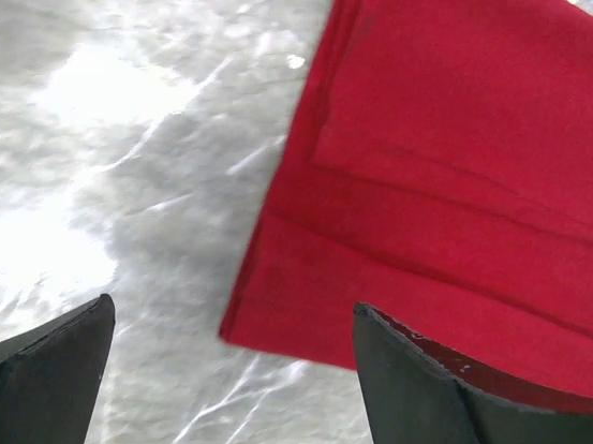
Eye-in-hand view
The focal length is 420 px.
Q1. How far is it, along the gripper's heading, from the fingertips to the red cloth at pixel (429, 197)? No need to be exact. Say it as you would aloud.
A1. Eleven centimetres.

Q2. side-to-side offset of the red cloth from fingertips
No need to be exact. Say it as you would aloud.
A2. Eleven centimetres to the right.

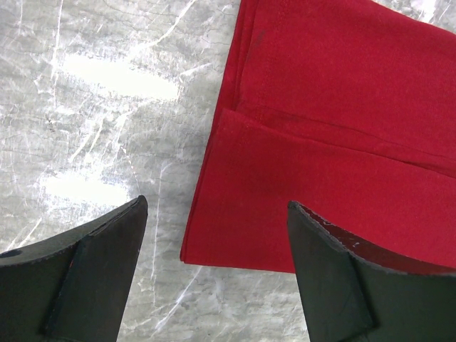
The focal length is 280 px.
Q3. How far is it, along the gripper's heading, from the fingertips to the red cloth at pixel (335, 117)? No need to be exact. Say it as you would aloud.
A3. Eleven centimetres.

Q4. side-to-side offset of the red cloth from fingertips
No need to be exact. Say it as you would aloud.
A4. Ten centimetres to the right.

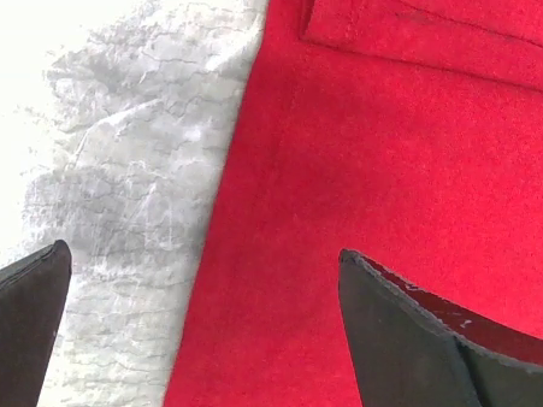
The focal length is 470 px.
Q5. How far is it, along the gripper's heading, from the fingertips to the red cloth at pixel (459, 177)? No need to be exact. Say it as you would aloud.
A5. Seven centimetres.

Q6. side-to-side offset of the red cloth at pixel (459, 177) from fingertips
No need to be exact. Say it as you would aloud.
A6. Twelve centimetres to the right.

